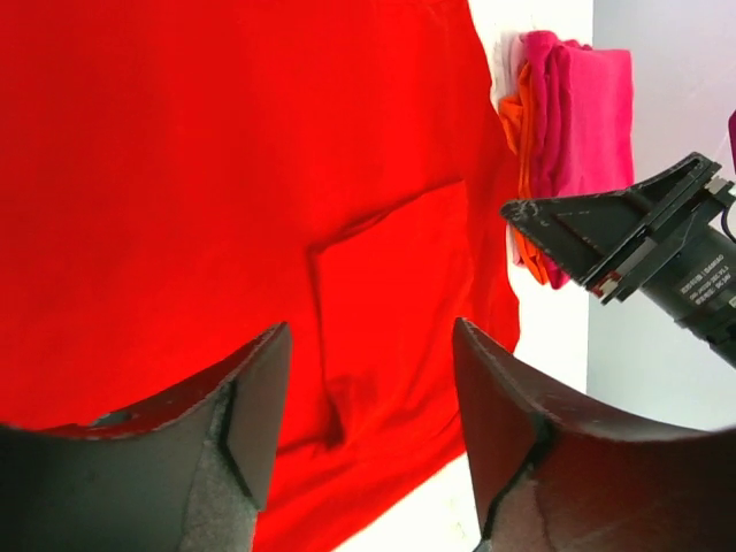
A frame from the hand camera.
camera-to-point at x=505, y=237 distance: 0.430 metres
the point at x=0, y=270 depth from viewpoint: 0.162 metres
distance camera to the point at x=516, y=221: 0.318 metres
depth reading for the point at x=297, y=349: 0.262 metres
